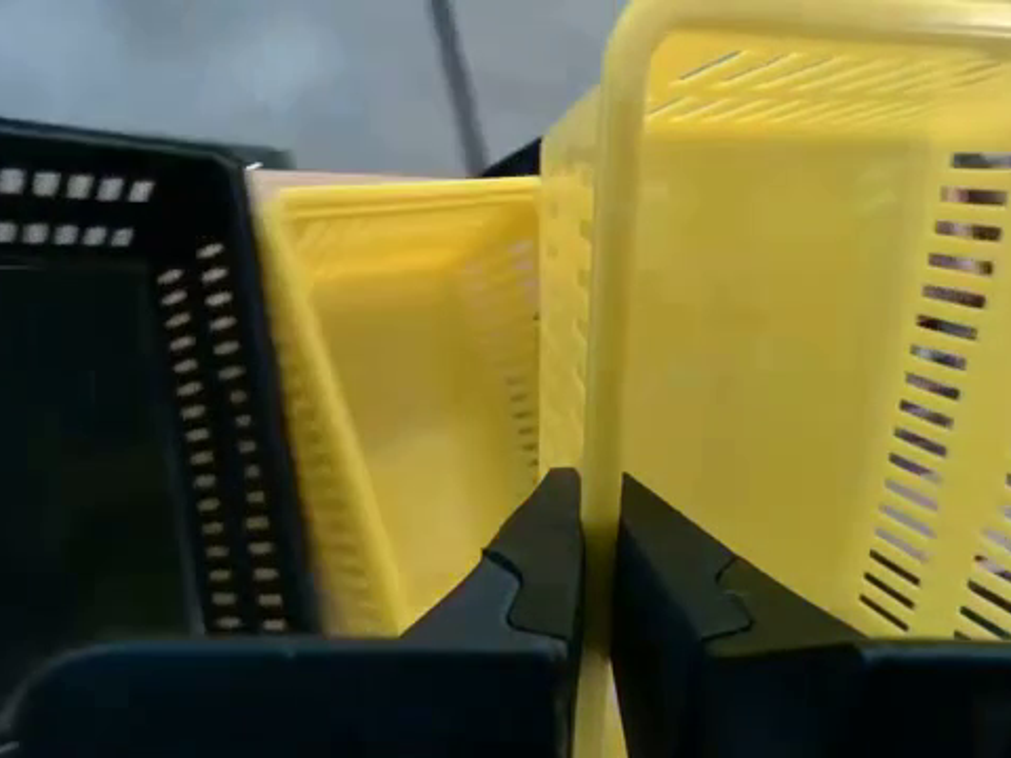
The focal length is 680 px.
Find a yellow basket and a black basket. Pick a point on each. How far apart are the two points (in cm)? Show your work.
Yellow basket: at (399, 260), depth ≈ 25.6 cm
Black basket: at (72, 390), depth ≈ 20.4 cm
Gap in the image plane ≈ 10.1 cm
Depth gap = 25.6 - 20.4 = 5.2 cm
Distance = sqrt(gap in the image plane^2 + depth gap^2) = sqrt(10.1^2 + 5.2^2) = 11.4 cm
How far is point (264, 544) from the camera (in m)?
0.19
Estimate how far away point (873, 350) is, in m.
0.18
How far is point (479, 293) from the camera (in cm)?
27.9
